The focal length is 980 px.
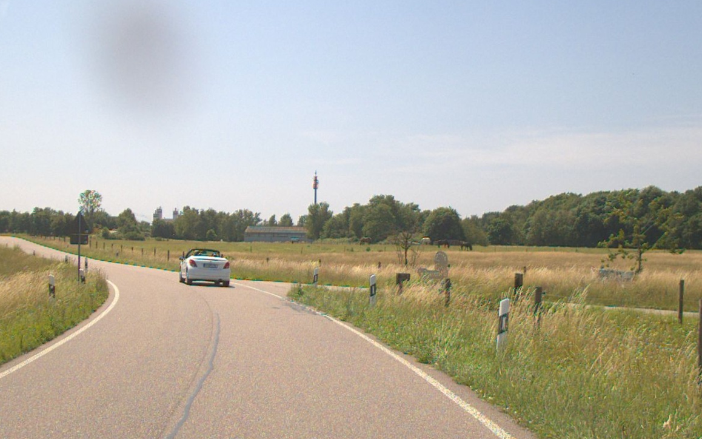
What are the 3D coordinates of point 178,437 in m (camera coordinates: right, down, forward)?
(-1.50, 1.80, 8.40)

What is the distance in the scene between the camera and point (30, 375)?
44.5 ft

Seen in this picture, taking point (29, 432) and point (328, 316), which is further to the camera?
point (328, 316)

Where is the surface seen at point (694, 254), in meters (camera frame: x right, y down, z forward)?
(13.16, 1.30, 37.97)

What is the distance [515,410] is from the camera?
31.3ft

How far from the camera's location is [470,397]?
437 inches

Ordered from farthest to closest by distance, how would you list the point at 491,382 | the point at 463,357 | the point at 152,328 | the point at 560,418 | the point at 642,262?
1. the point at 642,262
2. the point at 152,328
3. the point at 463,357
4. the point at 491,382
5. the point at 560,418

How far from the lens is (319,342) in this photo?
715 inches

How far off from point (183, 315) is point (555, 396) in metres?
17.5

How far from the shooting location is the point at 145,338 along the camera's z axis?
1864cm

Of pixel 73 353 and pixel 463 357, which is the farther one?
pixel 73 353

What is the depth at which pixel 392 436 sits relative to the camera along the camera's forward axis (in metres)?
8.54

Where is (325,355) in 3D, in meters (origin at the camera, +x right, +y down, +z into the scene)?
(-0.41, 2.08, 15.64)

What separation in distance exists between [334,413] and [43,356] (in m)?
7.77

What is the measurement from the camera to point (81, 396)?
11.2 m

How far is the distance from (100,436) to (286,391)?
3.14 meters

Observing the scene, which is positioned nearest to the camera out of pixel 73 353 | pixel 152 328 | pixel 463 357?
pixel 463 357

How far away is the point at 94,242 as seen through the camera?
33.8 meters

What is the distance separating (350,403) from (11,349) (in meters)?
6.88

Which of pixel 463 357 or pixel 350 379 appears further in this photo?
pixel 463 357

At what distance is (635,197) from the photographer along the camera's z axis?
3870 cm

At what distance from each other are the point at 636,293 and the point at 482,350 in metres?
24.5

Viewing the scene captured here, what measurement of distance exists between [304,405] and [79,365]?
18.0ft
